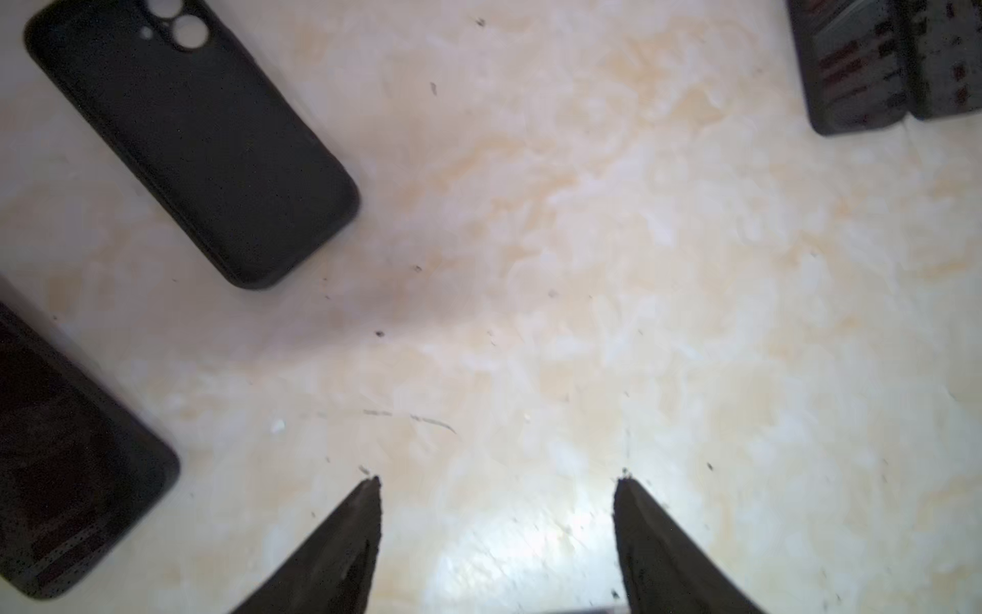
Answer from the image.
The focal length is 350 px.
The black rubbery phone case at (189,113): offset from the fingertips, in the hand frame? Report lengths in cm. left 15.0, up 9.0, forward 13.1
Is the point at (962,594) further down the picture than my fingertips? yes
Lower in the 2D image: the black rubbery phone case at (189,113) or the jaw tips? the jaw tips
